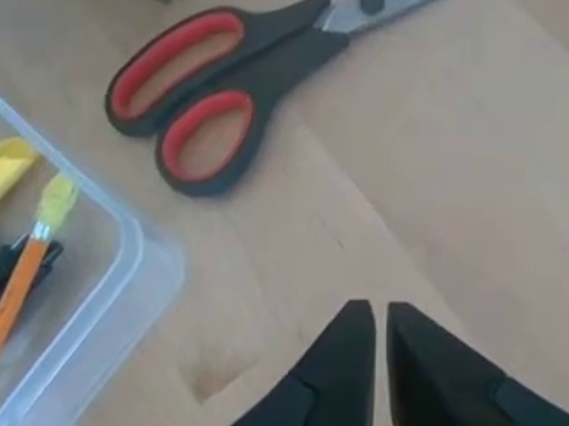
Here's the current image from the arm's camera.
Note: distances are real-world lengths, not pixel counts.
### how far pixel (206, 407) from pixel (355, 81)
roughly 13.5 centimetres

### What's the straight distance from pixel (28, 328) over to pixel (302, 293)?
roughly 11.4 centimetres

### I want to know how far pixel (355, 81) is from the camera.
roughly 22.2 centimetres

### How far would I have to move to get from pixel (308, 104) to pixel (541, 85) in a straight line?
roughly 8.7 centimetres

